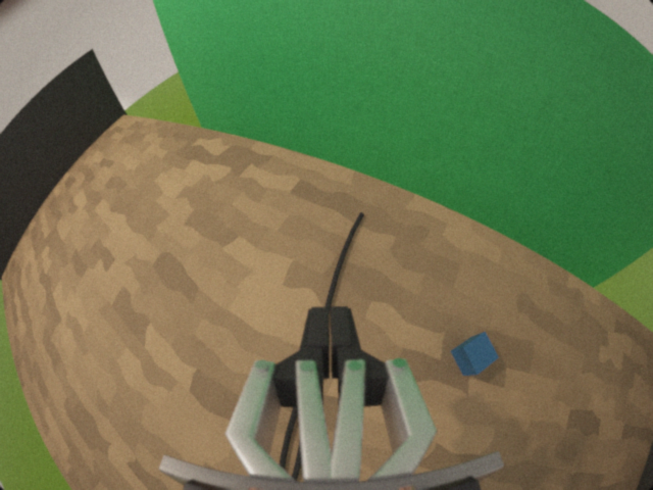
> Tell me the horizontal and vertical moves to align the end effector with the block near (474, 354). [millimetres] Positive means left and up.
[-137, -91]
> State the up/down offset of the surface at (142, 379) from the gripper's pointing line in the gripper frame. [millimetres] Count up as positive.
-154
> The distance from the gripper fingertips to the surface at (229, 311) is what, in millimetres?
185
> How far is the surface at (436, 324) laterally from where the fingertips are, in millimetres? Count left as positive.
-114
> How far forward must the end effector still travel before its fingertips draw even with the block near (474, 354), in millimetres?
47
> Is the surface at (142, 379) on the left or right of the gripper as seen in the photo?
left
